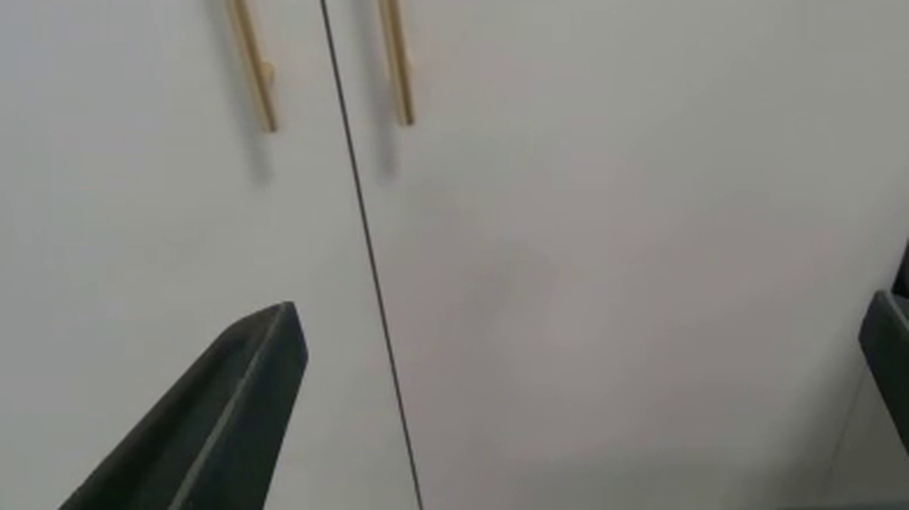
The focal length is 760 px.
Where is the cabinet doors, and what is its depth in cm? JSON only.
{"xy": [604, 232], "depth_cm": 51.0}
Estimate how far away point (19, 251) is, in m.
0.462
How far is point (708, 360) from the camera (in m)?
0.600
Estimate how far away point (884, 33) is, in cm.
44.5
